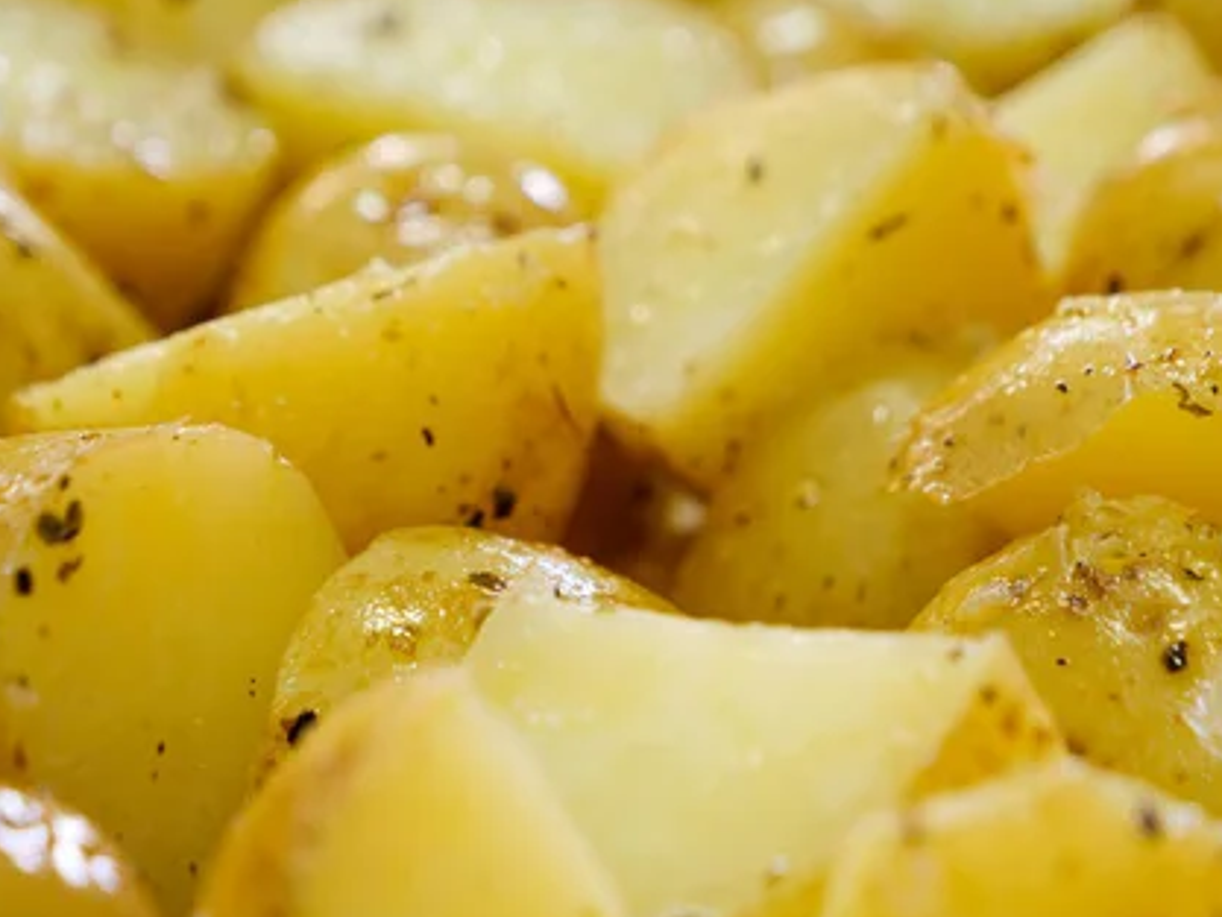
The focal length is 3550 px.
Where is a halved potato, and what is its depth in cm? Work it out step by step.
Pixel: (394, 388)
Edge pixels: (13, 405), (593, 382)
Size in pixels = √((593 − 13)² + (405 − 382)²) = 580 px
Actual size ≈ 4.5 cm
Depth = focal length × actual size ÷ size in pixels = 3550 × 4.5 ÷ 580 = 27.5 cm
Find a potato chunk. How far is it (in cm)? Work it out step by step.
Pixel: (807, 256)
Edge pixels: (608, 379), (1000, 139)
Size in pixels = √((1000 − 608)² + (379 − 139)²) = 460 px
Actual size ≈ 3.8 cm
Depth = focal length × actual size ÷ size in pixels = 3550 × 3.8 ÷ 460 = 29.3 cm
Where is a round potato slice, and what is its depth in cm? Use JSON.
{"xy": [86, 619], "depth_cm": 24.6}
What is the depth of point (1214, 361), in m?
0.261
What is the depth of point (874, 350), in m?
0.290
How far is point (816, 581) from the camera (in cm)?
28.0
